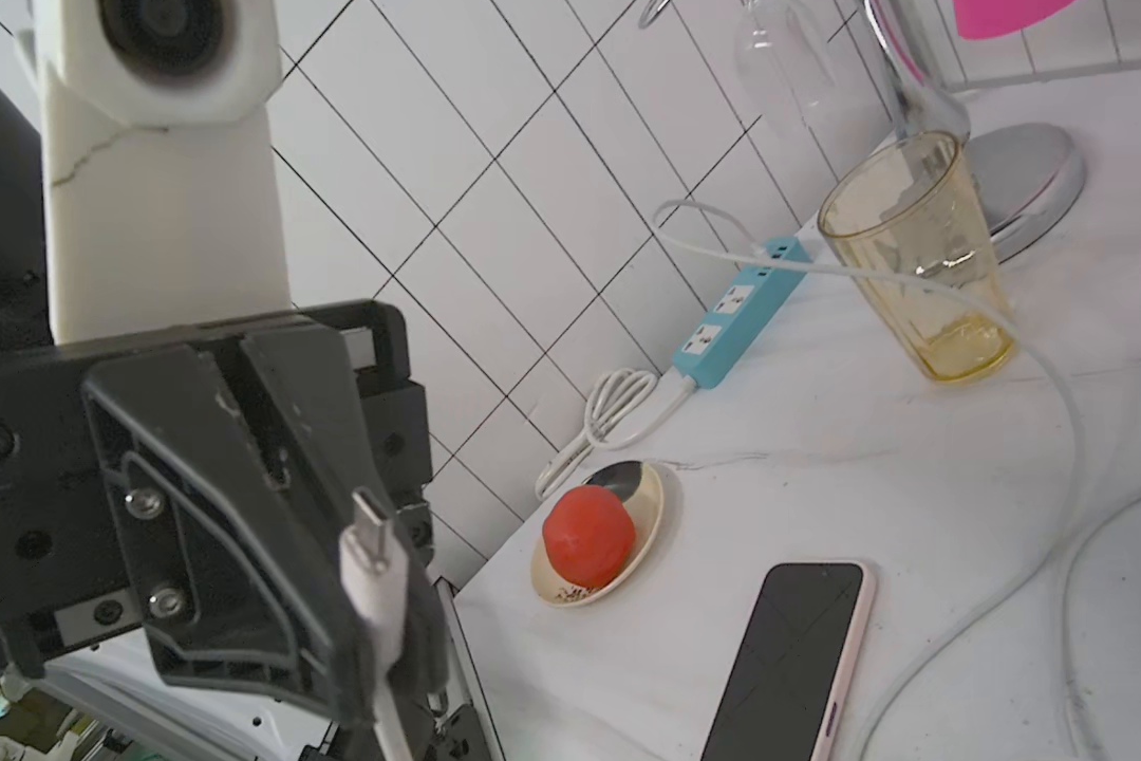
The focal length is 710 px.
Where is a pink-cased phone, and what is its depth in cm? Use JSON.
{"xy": [783, 678], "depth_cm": 43.3}
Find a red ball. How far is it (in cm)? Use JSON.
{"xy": [591, 536], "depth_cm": 59.5}
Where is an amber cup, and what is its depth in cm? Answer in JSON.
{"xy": [924, 258], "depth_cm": 42.7}
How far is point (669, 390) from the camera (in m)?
0.746
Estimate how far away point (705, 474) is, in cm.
62.1
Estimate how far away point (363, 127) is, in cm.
65.3
